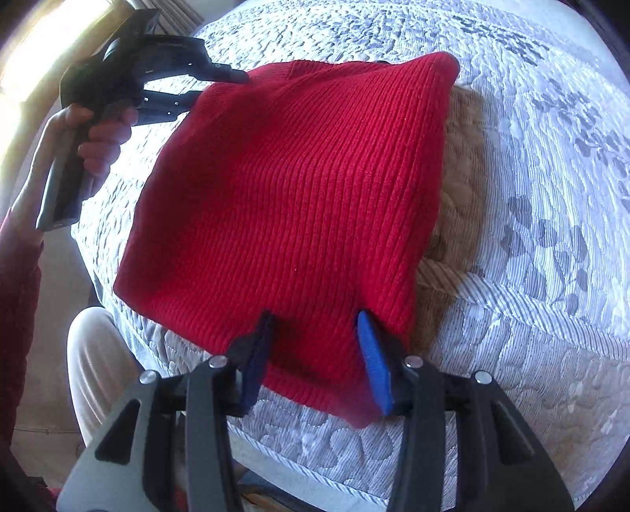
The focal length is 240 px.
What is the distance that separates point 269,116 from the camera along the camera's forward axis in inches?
6.04

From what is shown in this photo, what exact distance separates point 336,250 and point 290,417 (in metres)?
0.11

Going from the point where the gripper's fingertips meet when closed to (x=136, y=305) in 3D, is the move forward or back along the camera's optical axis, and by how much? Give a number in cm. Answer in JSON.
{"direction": "forward", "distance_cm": 2.3}

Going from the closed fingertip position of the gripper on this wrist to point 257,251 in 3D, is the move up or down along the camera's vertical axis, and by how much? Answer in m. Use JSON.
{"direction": "up", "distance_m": 0.040}

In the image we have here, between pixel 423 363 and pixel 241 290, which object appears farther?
pixel 241 290

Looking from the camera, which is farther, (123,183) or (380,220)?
(123,183)

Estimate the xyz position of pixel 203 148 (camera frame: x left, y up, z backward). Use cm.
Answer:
(8.6, 8.4, -15.7)

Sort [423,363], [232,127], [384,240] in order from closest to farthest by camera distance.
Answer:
[423,363]
[384,240]
[232,127]

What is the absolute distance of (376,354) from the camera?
3.36 inches

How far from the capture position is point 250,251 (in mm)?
134

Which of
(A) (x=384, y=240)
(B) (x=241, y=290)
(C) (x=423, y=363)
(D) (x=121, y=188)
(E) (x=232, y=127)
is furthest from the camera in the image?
(D) (x=121, y=188)

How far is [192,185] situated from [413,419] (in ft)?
0.61

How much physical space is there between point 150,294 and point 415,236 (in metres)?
0.18

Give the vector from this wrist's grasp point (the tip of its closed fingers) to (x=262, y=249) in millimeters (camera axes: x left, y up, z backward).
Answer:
(31, 42, -3)

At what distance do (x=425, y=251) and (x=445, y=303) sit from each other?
32 millimetres

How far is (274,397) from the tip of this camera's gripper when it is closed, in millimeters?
59

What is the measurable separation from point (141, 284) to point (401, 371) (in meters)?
0.18

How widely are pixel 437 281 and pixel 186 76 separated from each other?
1.757 feet

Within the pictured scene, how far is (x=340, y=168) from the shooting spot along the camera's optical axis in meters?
0.12

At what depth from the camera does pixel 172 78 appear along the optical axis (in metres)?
0.35

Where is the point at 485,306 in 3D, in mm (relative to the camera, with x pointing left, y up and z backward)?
(-97, -27, -112)

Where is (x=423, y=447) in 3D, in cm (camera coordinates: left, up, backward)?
(-2.6, -4.6, -4.1)

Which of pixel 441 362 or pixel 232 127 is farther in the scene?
pixel 232 127

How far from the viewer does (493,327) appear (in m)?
0.11

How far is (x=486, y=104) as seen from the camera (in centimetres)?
14.7

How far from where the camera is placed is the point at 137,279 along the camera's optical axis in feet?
0.50

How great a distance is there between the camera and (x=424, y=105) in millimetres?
109
